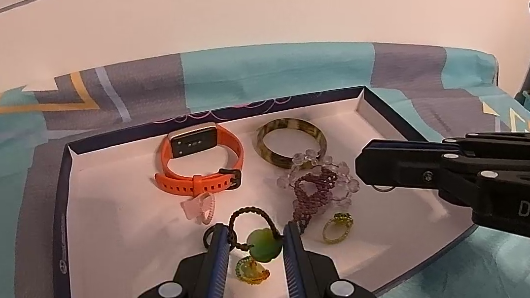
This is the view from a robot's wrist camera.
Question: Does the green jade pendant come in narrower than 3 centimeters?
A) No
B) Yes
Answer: B

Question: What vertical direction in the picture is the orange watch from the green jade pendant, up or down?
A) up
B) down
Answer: A

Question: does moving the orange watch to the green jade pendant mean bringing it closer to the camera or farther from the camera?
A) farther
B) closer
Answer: B

